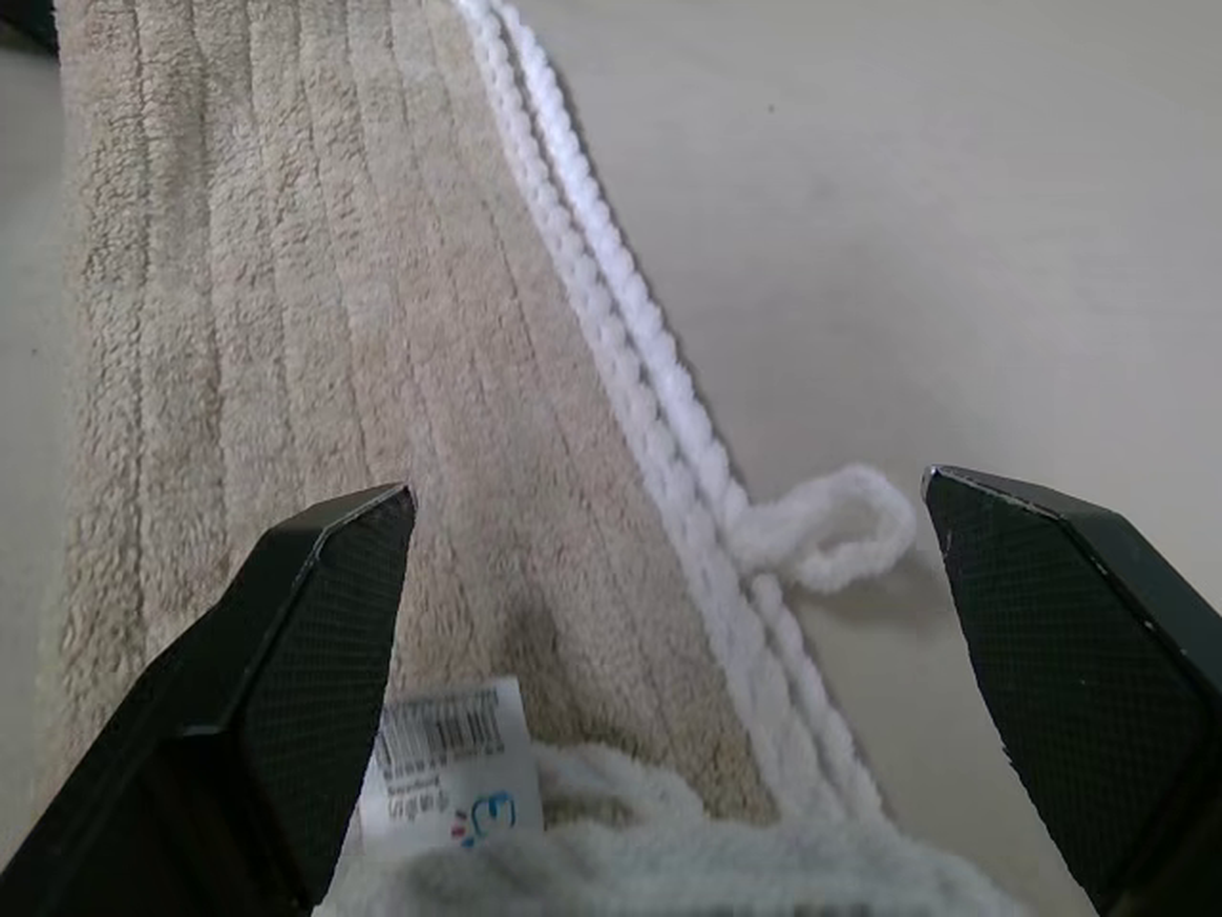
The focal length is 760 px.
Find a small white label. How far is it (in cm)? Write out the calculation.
Pixel: (451, 761)
Edges: (416, 698), (450, 847)
Apparent size = sqrt((450 - 416)**2 + (847 - 698)**2) = 153 px
Actual size ~ 2.0 cm
Depth = focal length * actual size / apparent size = 760 * 2.0 / 153 = 9.9 cm
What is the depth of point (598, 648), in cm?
12.2
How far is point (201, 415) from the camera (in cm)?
14.4
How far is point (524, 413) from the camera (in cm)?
14.9
